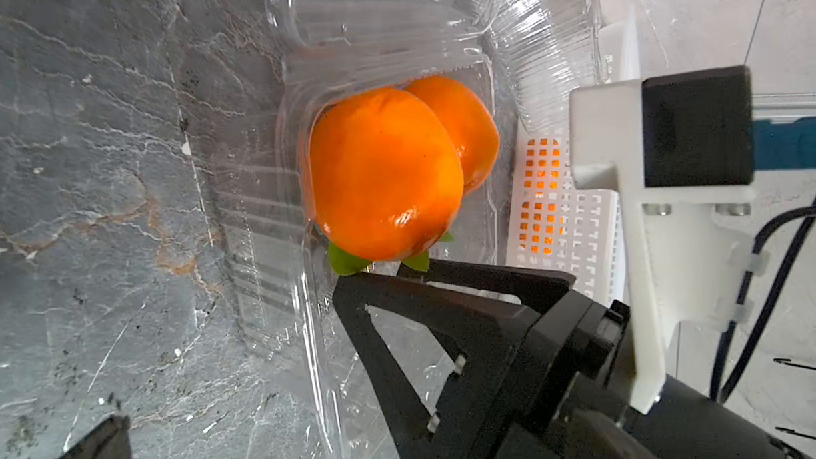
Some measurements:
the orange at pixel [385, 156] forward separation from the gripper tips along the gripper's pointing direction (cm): 9.1
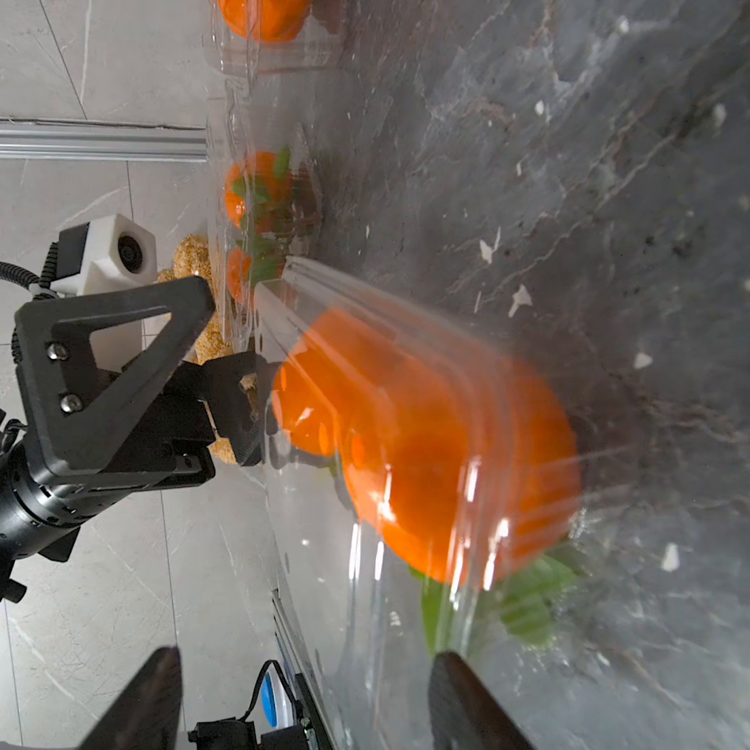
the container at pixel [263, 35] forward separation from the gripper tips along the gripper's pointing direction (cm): 26.2
